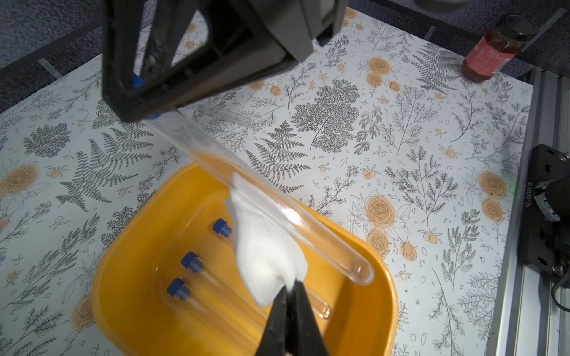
How far from the camera would you say the red label near (x=488, y=59) is, in millimetres?
345 millimetres

How far from the camera would you say the yellow tray near (x=138, y=246) is, in millimetres?
194 millimetres

How far from the camera would you say the surface at (x=126, y=301) is, in millimetres?
179 millimetres

How far from the camera would you say the surface at (x=206, y=64) is, in millimetres?
65 millimetres

How far from the camera would you say the surface at (x=249, y=288) is, in millimetres?
94 millimetres

How far from the camera would you say the surface at (x=494, y=20) is, in millimetres?
400 millimetres

whats closer to the camera the surface at (x=512, y=177) or the surface at (x=477, y=292)
The surface at (x=477, y=292)

